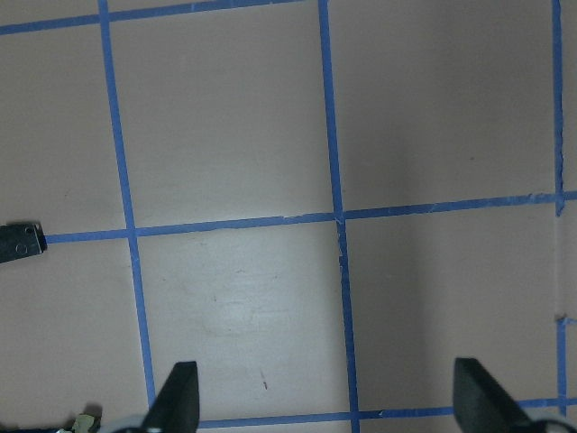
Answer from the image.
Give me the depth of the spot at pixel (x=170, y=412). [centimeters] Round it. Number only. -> 11
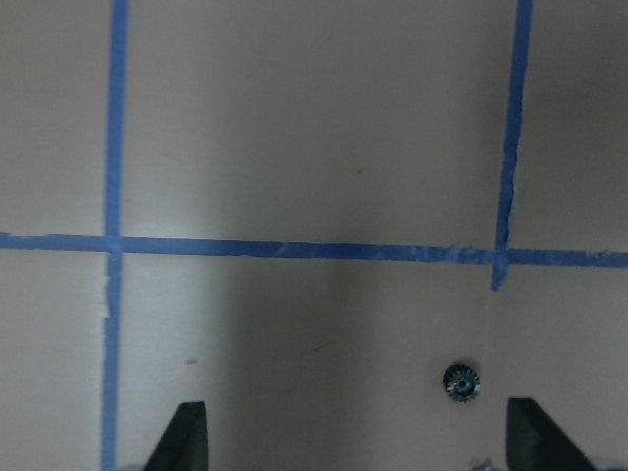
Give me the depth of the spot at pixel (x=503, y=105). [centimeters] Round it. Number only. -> 30
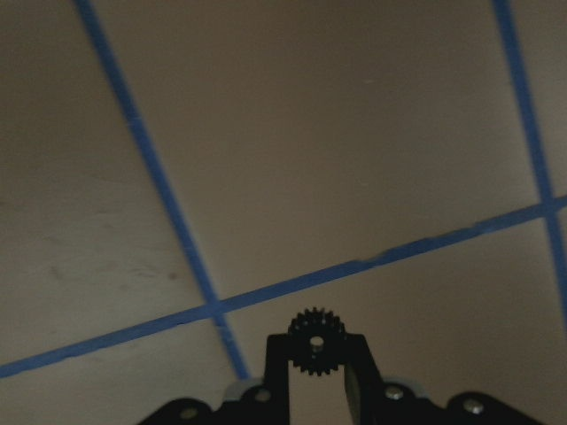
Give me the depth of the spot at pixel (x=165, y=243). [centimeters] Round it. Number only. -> 29
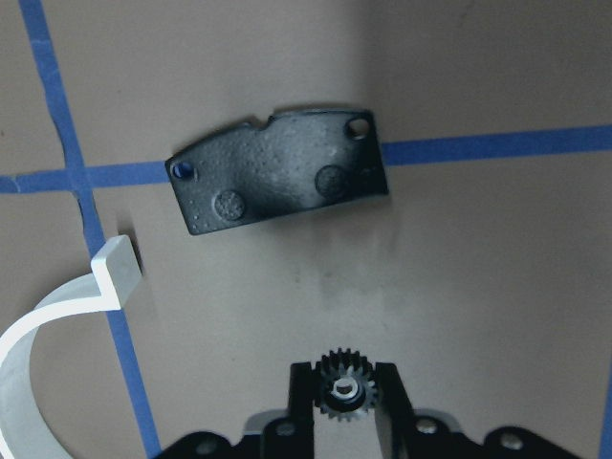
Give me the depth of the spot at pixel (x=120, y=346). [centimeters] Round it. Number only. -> 23
